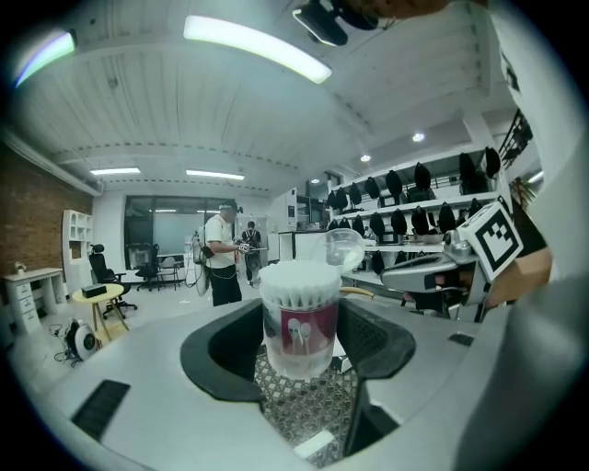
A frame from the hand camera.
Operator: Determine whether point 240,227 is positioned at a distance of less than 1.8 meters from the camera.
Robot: no
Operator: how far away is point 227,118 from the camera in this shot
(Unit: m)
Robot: about 1.52 meters
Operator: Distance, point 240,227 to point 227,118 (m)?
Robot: about 2.97 meters
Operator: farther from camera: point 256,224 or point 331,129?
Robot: point 256,224
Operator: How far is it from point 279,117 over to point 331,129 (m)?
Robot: about 0.85 meters
